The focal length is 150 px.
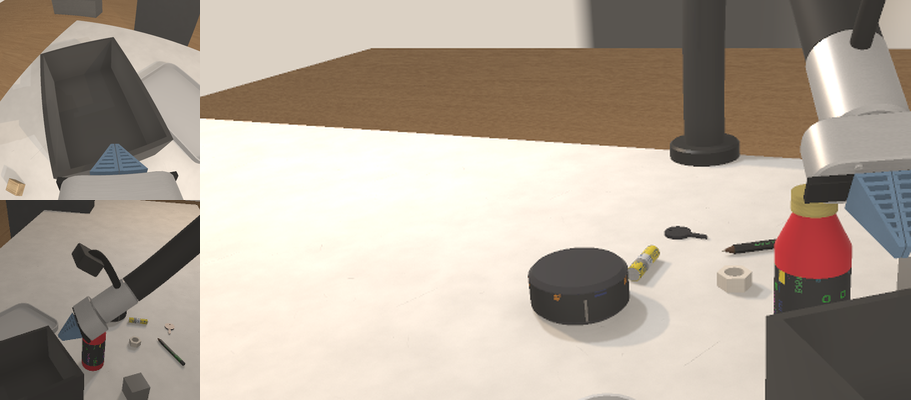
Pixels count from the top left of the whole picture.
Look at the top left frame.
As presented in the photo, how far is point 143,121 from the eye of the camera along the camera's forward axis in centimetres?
24.8

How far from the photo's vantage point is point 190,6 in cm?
102.1

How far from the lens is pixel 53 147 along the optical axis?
0.604ft

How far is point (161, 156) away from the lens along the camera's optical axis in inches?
9.68

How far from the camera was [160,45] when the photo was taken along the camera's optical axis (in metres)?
0.421

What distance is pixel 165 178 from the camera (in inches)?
3.24

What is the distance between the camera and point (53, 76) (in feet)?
1.101

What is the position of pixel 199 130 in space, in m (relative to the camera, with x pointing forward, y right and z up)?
(0.263, 0.208, -0.063)

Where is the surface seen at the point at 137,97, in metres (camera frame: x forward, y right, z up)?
(0.248, 0.063, 0.004)

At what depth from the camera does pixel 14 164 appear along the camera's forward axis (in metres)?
0.245

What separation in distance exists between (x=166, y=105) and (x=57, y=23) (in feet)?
6.402

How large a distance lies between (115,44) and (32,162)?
28.0 centimetres

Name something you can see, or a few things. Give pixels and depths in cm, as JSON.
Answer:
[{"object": "tray", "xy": [188, 111], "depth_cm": 28.8}, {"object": "bin", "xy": [95, 107], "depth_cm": 30.6}, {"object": "cube", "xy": [15, 187], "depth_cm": 20.0}]
